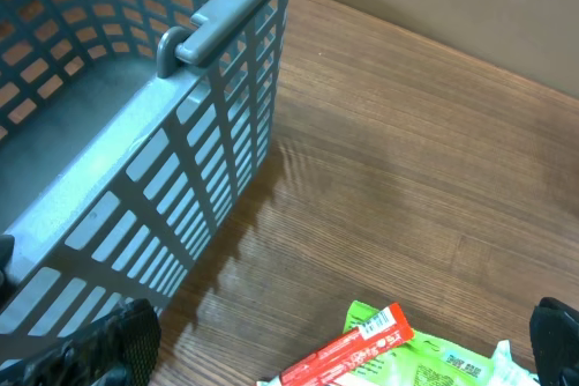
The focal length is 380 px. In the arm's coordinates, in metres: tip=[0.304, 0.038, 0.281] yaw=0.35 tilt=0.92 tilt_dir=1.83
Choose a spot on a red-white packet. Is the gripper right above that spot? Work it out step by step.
Red-white packet: pixel (383, 332)
Going straight down, the gripper lands at: (306, 357)
Gap right in the image ≈ 0.067 m
Gap up in the image ≈ 0.021 m
Image right, in the arm's axes = (cos(yaw), sin(yaw)) = (cos(0.35), sin(0.35)) = (0.939, 0.343)
Image up, in the arm's axes = (-sin(yaw), cos(yaw)) = (-0.343, 0.939)
Move = gap right × image right + gap up × image up = 0.067 × (0.939, 0.343) + 0.021 × (-0.343, 0.939) = (0.056, 0.043) m
Goal = tip + move = (0.304, 0.038) + (0.056, 0.043) = (0.360, 0.081) m
Length of the move = √(0.056² + 0.043²) = 0.071 m
Lined up (within 0.02 m)? 0.071 ≥ 0.02, so no
